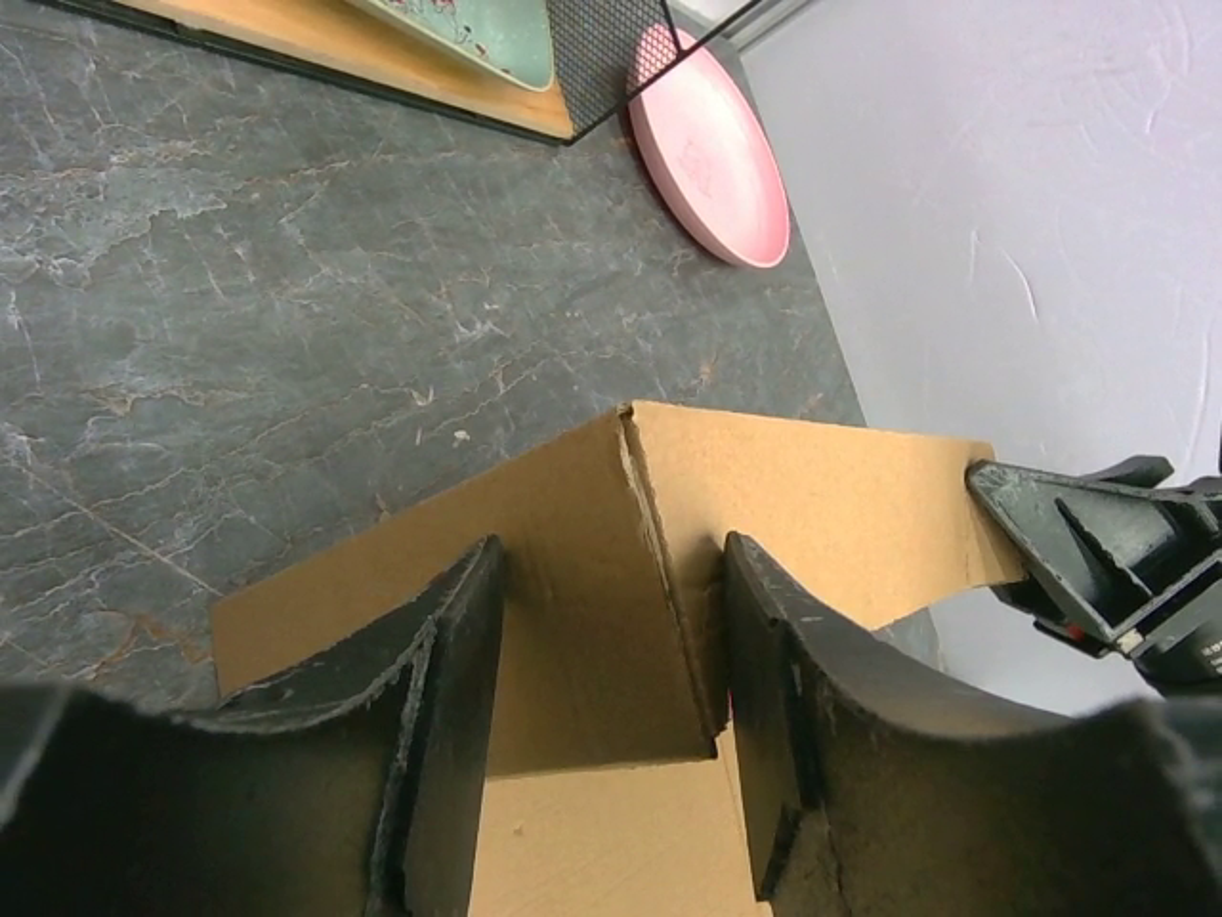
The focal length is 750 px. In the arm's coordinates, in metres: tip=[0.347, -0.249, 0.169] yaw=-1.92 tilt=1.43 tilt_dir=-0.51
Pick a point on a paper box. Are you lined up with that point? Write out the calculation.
Paper box: at (613, 516)
Where the gripper would land if lowered vertically: (613, 554)
Error right in the image ≈ -0.014 m
Error up in the image ≈ 0.000 m
Image right, in the arm's axes = (cos(yaw), sin(yaw)) = (cos(-1.92), sin(-1.92)) = (-0.342, -0.940)
Image up, in the arm's axes = (-sin(yaw), cos(yaw)) = (0.940, -0.342)
Move = error right * image right + error up * image up = -0.014 * (-0.342, -0.940) + 0.000 * (0.940, -0.342) = (0.005, 0.013) m
New position = tip + move = (0.347, -0.249) + (0.005, 0.013) = (0.352, -0.236) m
Distance to move = sqrt(0.005^2 + 0.013^2) = 0.014 m
Lined up (within 0.02 m)? 0.014 < 0.02, so yes
